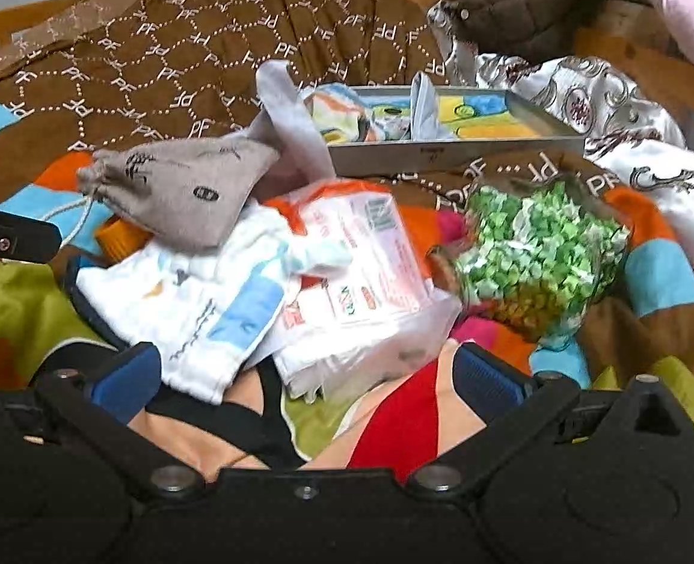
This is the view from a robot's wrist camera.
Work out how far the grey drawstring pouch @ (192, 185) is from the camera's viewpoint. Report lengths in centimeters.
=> 27.9
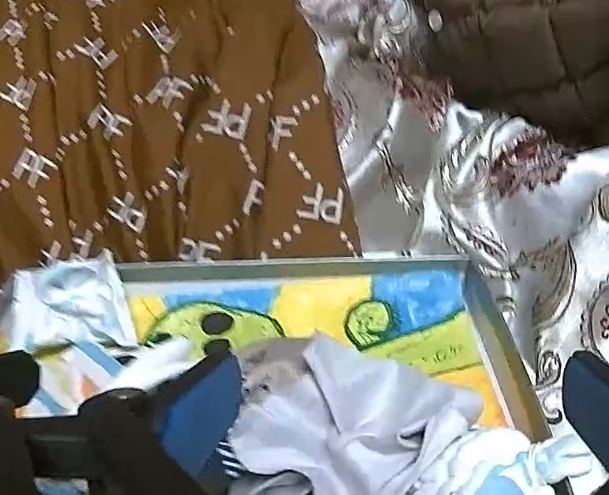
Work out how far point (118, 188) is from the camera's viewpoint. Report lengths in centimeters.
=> 51.1
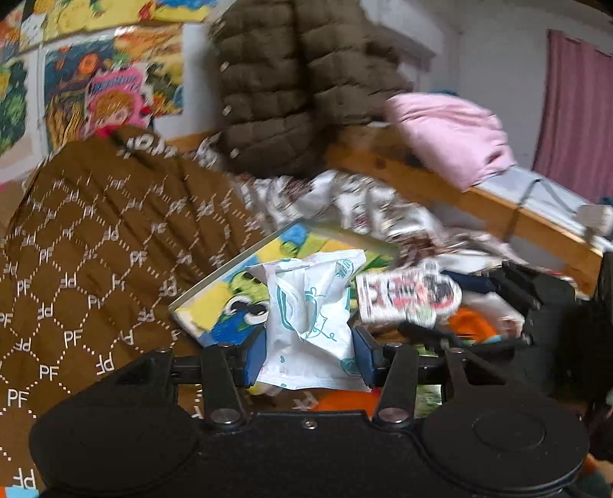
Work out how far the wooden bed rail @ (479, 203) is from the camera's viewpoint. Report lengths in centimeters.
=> 50.3
